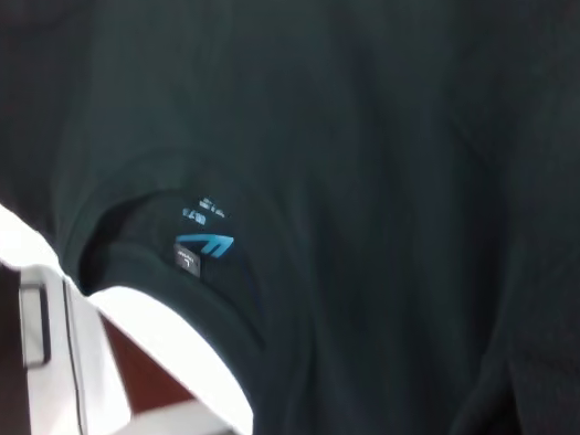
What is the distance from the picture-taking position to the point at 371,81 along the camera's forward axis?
0.830 ft

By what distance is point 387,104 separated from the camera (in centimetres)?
24.8

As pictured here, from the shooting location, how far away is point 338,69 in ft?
0.865

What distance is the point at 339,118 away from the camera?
0.263m
